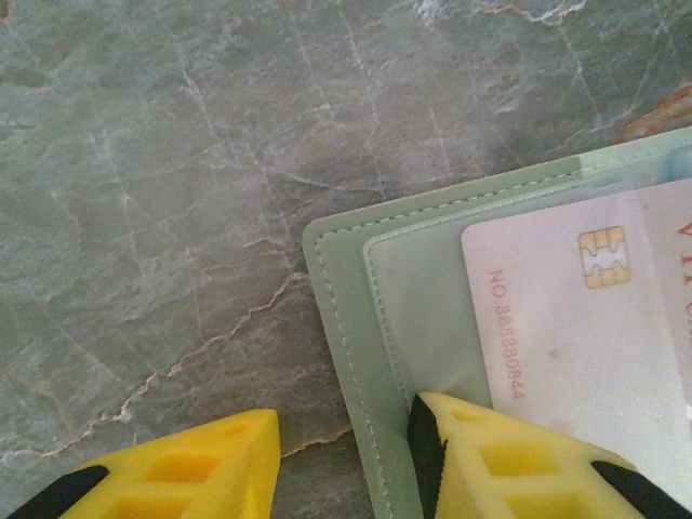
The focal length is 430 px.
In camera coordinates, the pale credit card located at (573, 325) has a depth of 9 cm.
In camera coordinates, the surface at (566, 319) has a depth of 9 cm.
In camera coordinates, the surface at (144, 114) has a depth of 9 cm.
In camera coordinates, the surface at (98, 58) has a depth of 9 cm.
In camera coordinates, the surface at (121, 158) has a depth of 9 cm.
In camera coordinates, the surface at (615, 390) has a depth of 9 cm.
